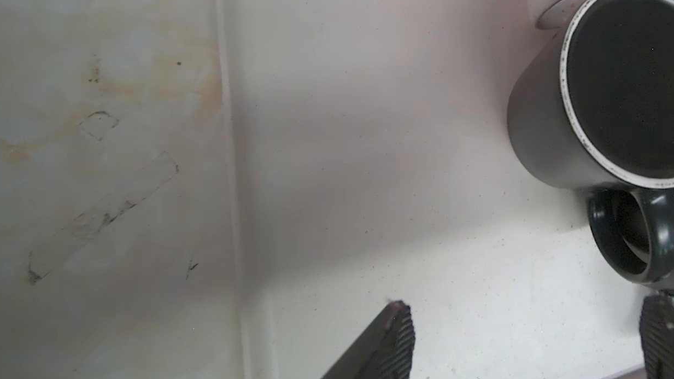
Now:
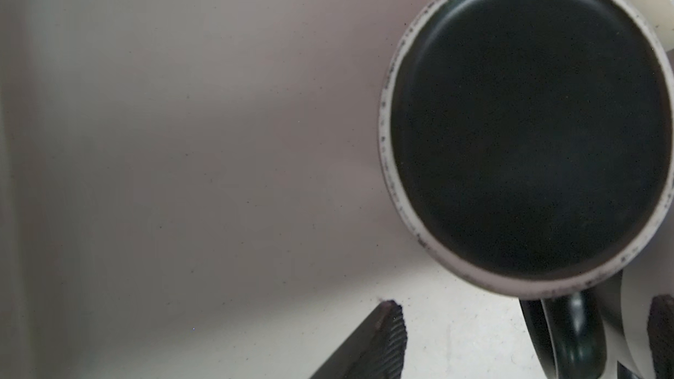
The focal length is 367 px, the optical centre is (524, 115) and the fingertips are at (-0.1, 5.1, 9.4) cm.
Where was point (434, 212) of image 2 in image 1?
[591, 130]
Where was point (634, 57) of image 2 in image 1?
out of view
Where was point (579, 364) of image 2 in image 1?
[665, 250]
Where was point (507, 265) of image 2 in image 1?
[634, 165]
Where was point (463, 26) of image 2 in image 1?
[603, 18]
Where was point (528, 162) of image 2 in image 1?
[644, 105]
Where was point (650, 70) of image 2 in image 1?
out of view
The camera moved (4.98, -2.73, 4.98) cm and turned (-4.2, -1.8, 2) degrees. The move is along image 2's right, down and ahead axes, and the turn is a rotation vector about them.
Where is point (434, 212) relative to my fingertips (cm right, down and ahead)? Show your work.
Same point in image 1: (591, 130)
Lens distortion: small
With the camera's turn undone = (591, 130) rotated by (4.2, 1.8, -2) degrees = (603, 101)
Parallax in x = 603 − 434 = 169 px
Pixels from centre = 603 − 524 = 79 px
Depth = (focal length × move right − pixels from centre × move ahead) / parallax = (367 × 4.98 − 79 × 4.98) / 169 = (1827.66 − 393.42) / 169 = 1434.24 / 169 = 8.5 cm
Right of the camera ≈ -2.1 cm
Down from the camera ≈ 2.1 cm
Offset = (right, down, depth) − fingertips = (-2.1, 2.1, 8.5) − (-0.1, 5.1, 9.4) = (-2.0, -3.0, -0.9) cm
Is that point where the fingertips would close? no
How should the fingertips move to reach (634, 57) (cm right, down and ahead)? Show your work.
Same point in image 1: out of view, so can't triangulate
Estimated depth ≈ 10.0 cm
Right of the camera = (x − centre x) × depth / focal length = (634 − 524) × 10.0 / 367 = 3.0 cm
Down from the camera = (y − centre y) × depth / focal length = (57 − 115) × 10.0 / 367 = -1.6 cm
Offset = (right, down, depth) − fingertips = (3.0, -1.6, 10.0) − (-0.1, 5.1, 9.4) = (3.1, -6.7, 0.6) cm
Is that point where the fingertips would close? no
